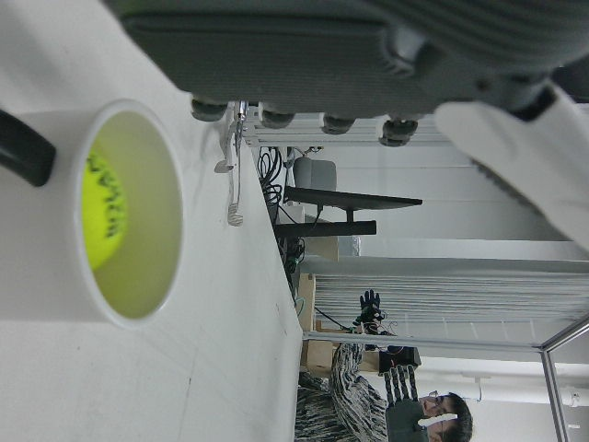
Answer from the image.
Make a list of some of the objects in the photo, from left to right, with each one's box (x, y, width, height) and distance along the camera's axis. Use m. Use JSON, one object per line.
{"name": "white cup", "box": [0, 100, 184, 228], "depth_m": 0.152}
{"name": "yellow tennis ball", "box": [82, 149, 45, 121], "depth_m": 0.206}

